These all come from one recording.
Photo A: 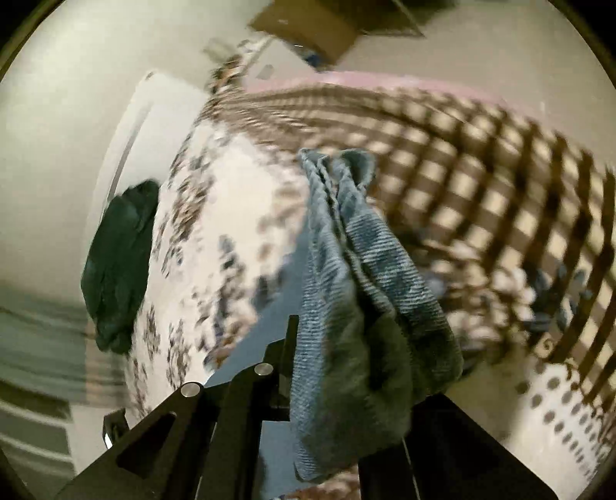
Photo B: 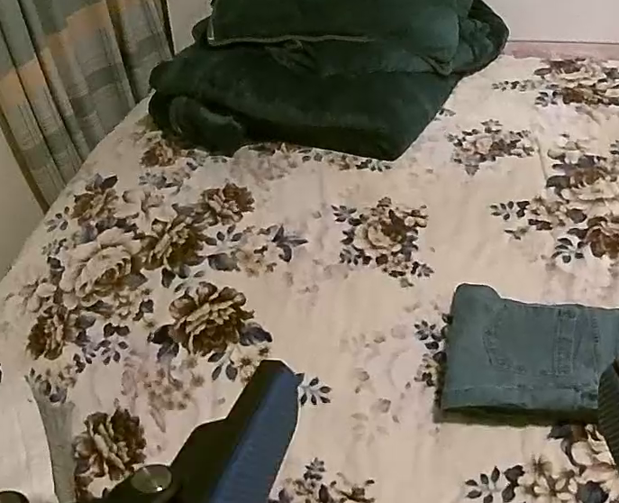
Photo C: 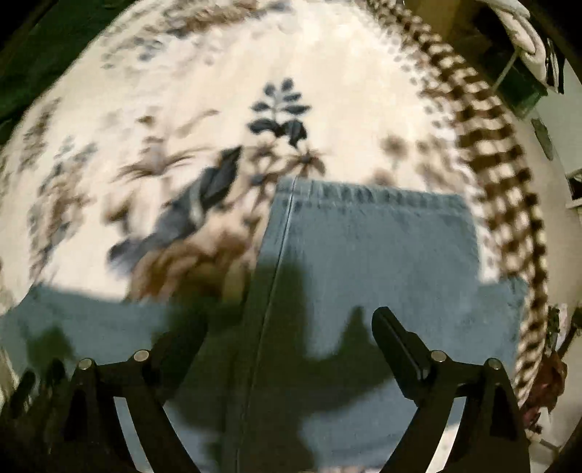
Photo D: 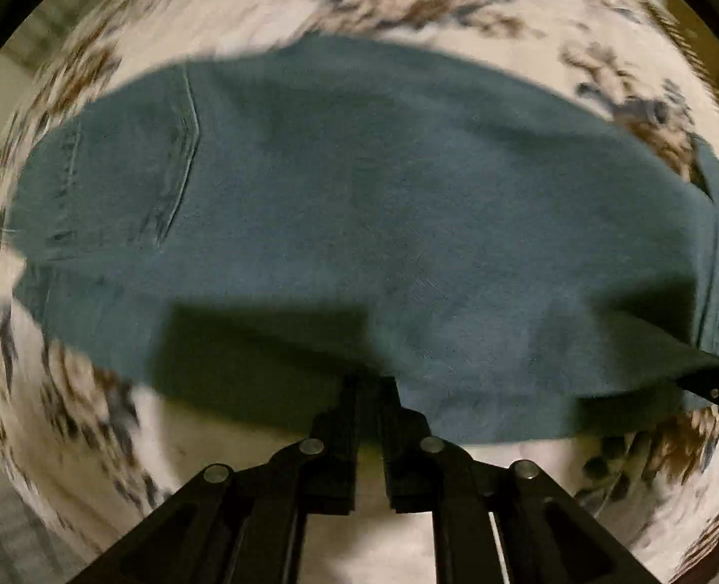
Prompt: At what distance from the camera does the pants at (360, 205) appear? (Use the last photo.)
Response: 14.3 cm

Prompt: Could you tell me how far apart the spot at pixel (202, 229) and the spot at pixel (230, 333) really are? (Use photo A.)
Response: 18.3 cm

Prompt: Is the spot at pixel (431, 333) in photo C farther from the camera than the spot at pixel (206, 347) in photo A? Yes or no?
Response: No

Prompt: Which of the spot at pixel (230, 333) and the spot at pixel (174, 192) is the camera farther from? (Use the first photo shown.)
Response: The spot at pixel (174, 192)

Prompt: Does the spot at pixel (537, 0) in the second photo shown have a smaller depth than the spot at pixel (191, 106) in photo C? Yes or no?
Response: No

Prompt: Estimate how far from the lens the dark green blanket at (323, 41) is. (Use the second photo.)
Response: 132.2 cm

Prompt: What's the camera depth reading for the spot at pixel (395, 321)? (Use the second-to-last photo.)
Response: 8.4 cm

